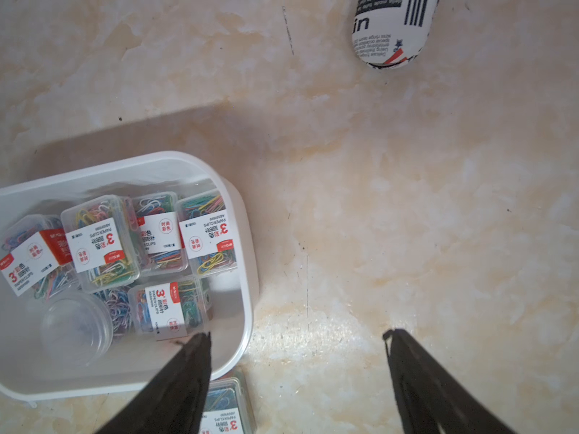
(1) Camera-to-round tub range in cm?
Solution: About 20.6 cm.
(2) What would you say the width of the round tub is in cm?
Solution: About 6.0 cm.
